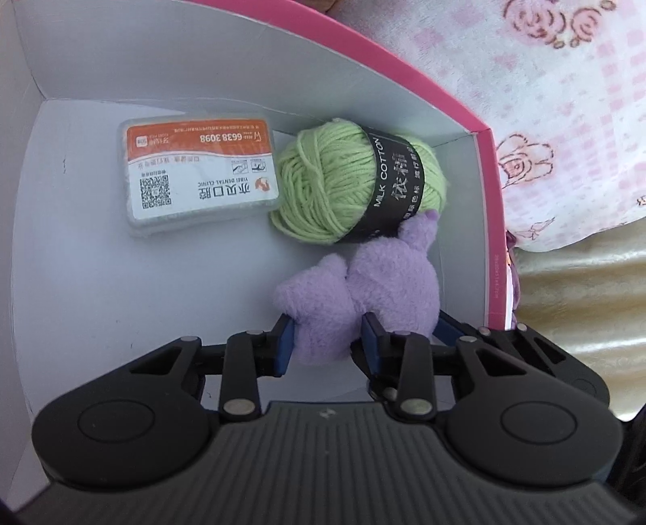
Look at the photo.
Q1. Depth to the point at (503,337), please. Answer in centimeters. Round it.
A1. 15 cm

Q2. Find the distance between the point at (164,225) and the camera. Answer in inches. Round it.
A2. 5 in

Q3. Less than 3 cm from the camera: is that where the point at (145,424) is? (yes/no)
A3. No

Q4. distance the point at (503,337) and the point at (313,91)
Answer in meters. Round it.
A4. 0.18 m

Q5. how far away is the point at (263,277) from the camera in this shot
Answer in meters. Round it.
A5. 0.19 m

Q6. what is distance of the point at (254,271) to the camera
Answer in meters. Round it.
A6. 0.19 m

